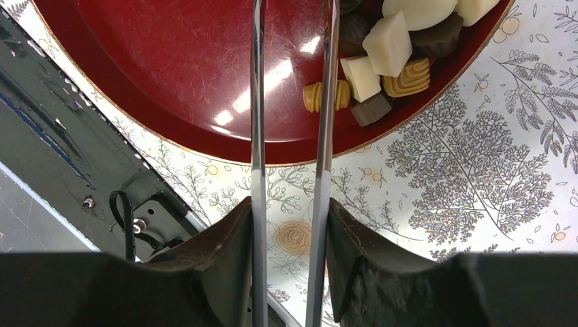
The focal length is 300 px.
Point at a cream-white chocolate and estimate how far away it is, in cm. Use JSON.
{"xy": [388, 49], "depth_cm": 16.3}
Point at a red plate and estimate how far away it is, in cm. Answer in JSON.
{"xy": [159, 50], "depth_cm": 21.3}
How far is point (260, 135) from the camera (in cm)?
12.7
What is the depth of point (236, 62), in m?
0.210
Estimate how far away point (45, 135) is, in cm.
25.7
